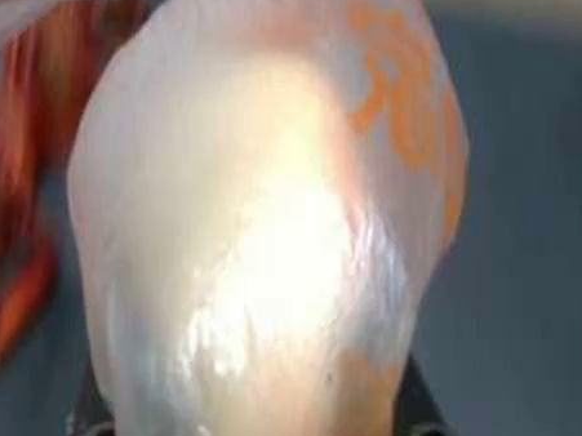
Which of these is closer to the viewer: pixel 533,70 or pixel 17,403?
pixel 17,403
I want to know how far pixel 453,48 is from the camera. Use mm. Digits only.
344
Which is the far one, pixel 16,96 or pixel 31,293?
pixel 16,96
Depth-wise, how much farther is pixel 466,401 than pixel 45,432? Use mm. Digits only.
34
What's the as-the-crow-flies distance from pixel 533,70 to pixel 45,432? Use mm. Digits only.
275
